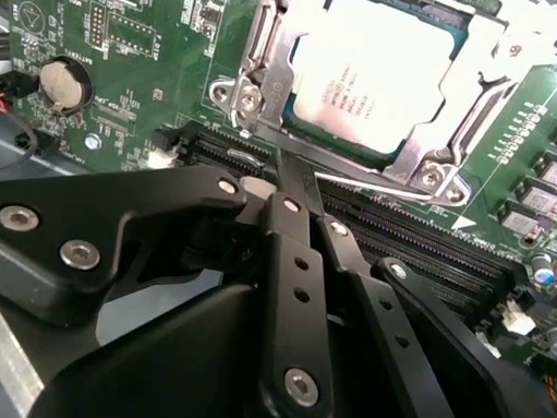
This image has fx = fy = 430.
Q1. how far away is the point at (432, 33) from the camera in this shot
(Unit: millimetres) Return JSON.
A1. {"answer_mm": 128}

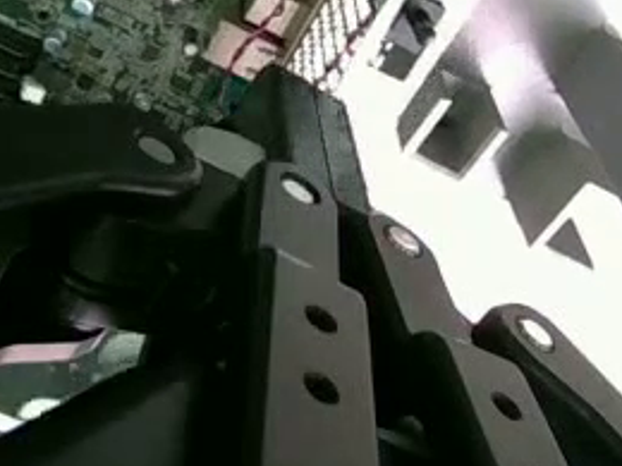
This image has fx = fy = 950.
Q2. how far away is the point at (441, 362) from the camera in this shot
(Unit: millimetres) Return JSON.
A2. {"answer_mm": 104}

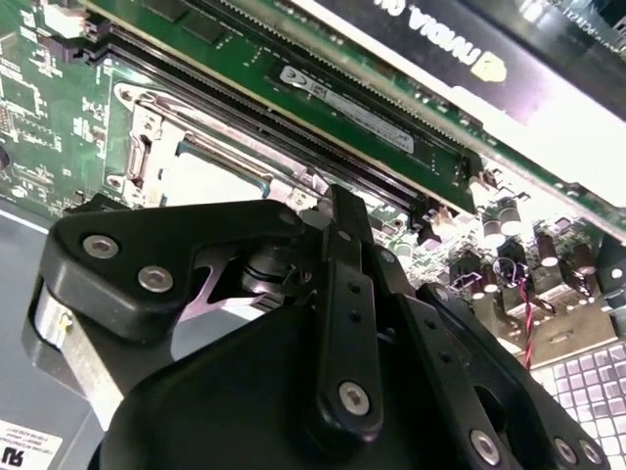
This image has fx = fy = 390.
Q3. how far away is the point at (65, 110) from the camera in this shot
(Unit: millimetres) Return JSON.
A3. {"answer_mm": 168}

